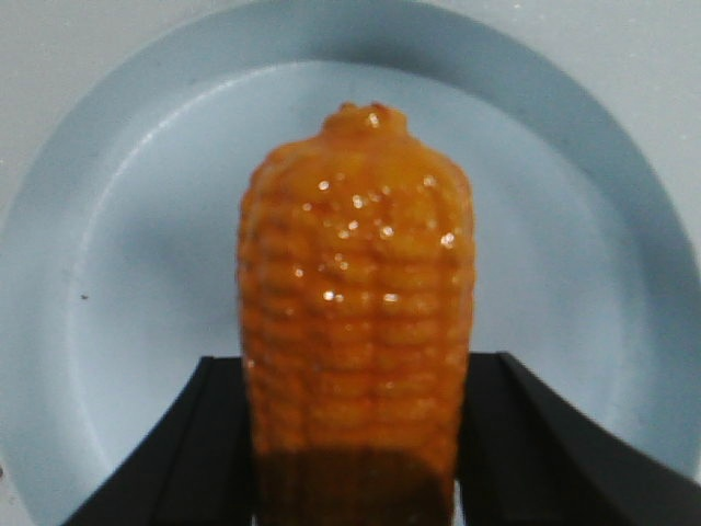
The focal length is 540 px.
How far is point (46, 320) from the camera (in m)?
0.158
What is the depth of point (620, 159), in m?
0.146
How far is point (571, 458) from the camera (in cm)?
7.7
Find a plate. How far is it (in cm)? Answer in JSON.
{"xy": [117, 247], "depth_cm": 15.8}
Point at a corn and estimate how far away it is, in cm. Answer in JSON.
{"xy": [356, 271], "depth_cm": 8.0}
